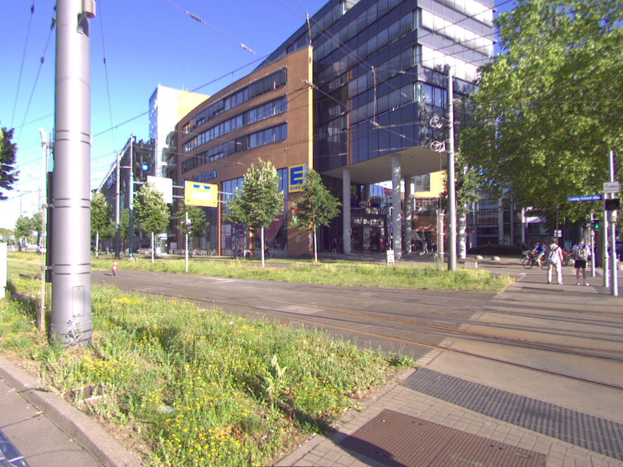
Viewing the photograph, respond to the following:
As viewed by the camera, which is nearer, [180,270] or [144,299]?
[144,299]

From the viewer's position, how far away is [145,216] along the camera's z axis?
2849cm

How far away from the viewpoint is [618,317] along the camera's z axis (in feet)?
29.7

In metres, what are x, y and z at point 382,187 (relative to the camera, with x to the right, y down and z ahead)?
(11.04, -6.91, 61.16)

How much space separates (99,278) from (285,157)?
29125mm

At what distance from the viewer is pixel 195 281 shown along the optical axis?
18013 mm

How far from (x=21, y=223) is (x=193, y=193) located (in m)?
39.9

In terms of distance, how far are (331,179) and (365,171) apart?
6043 mm

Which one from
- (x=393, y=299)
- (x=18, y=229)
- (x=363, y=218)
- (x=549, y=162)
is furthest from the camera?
(x=18, y=229)

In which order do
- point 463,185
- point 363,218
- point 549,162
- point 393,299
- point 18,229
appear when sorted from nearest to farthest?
point 393,299
point 463,185
point 549,162
point 363,218
point 18,229

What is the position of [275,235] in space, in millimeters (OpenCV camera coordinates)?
(-4381, 183, 46811)

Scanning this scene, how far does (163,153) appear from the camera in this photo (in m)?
71.2

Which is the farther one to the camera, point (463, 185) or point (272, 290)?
point (463, 185)

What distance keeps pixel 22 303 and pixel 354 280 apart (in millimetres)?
12351

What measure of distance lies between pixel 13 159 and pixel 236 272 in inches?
460

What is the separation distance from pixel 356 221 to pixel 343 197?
467 cm

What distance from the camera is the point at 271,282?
17637mm

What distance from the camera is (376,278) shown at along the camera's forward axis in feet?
61.3

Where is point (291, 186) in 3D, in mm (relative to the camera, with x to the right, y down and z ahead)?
(-2374, -5187, 44388)

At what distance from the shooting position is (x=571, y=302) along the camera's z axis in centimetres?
1153

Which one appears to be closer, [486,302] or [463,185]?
[486,302]

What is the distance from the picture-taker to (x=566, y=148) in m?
28.0

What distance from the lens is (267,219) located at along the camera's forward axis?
73.5ft
